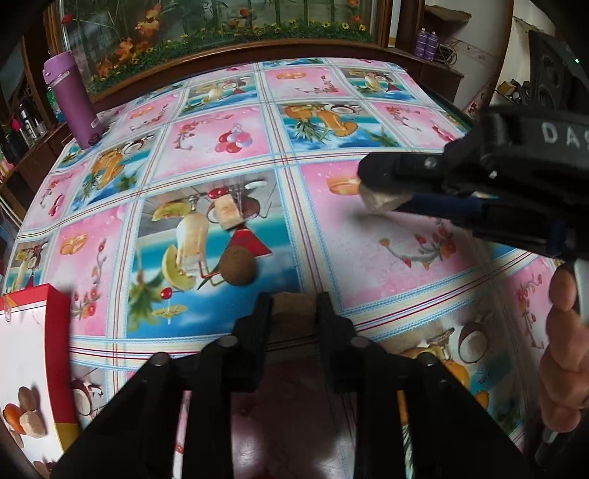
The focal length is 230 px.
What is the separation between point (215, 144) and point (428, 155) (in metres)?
0.21

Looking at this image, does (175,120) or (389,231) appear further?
(175,120)

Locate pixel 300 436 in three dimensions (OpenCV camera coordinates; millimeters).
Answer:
(4, 100, 85)

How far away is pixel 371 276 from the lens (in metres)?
0.13

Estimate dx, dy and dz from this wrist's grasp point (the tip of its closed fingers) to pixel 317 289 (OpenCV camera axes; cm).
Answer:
(1.6, -0.7, 0.0)

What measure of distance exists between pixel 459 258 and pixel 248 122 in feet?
0.84

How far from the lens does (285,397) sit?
0.321ft

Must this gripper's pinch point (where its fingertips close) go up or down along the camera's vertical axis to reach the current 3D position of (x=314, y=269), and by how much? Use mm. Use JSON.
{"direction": "up", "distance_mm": 19}

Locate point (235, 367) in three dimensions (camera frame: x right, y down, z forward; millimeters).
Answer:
(-20, 44, 69)

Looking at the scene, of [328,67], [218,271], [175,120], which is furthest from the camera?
[328,67]

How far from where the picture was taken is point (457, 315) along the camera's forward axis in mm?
116

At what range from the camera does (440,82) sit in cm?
89.4

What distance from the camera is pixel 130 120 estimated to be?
11.53 inches

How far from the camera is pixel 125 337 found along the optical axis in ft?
0.36

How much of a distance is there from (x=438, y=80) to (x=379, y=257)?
1.49m

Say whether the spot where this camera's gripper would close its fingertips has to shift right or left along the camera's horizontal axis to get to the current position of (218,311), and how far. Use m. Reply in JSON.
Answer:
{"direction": "left", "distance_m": 0.042}

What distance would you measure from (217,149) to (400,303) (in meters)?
0.21

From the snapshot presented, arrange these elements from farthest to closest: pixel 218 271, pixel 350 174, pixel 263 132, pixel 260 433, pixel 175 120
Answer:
pixel 175 120 > pixel 263 132 > pixel 350 174 > pixel 218 271 > pixel 260 433

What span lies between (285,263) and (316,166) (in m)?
0.10

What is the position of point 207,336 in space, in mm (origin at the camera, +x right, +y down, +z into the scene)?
(-48, 54, 115)

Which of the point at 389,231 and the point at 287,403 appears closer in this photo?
the point at 287,403

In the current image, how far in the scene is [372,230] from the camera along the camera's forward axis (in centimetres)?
15.3

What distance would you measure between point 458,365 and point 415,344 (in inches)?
1.53

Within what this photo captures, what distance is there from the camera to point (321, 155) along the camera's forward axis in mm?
197

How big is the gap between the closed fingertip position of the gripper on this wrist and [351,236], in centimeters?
5.9

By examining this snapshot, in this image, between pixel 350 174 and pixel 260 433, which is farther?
pixel 350 174

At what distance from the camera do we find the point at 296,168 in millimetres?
186
